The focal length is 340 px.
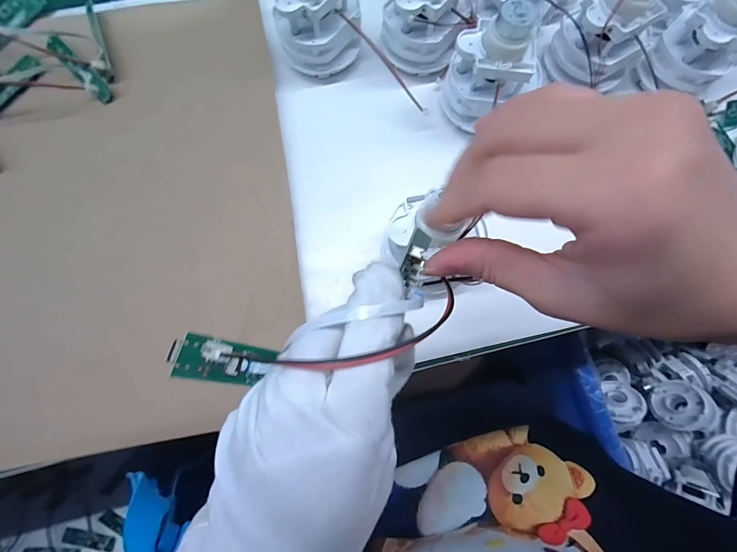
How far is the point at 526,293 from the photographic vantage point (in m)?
0.12

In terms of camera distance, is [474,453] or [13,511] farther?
[13,511]

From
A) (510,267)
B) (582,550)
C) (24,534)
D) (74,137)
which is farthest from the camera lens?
(24,534)

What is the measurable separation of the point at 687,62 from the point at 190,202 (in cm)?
48.7

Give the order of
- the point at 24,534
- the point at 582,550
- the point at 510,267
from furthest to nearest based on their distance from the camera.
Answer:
1. the point at 24,534
2. the point at 582,550
3. the point at 510,267

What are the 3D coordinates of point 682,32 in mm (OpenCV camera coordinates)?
(245, -191, 270)

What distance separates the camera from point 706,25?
0.833ft

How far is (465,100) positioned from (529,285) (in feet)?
0.67

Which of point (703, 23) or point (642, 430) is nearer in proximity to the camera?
point (703, 23)

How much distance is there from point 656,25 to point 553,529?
425mm

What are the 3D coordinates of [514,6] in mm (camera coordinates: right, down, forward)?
(94, -176, 224)

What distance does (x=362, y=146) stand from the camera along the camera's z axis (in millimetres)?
292

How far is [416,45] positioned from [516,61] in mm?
83

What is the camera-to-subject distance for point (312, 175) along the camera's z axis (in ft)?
0.92

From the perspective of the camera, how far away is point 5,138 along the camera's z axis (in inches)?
11.18

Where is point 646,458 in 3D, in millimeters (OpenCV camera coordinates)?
(395, 260, 492)

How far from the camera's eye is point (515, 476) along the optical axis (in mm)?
287

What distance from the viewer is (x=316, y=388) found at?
0.369 feet

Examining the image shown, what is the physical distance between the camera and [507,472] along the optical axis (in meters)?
0.29

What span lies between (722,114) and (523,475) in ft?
1.16

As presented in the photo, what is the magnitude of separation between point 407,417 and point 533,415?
13.4 centimetres

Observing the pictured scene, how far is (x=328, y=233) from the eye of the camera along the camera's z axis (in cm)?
28.2
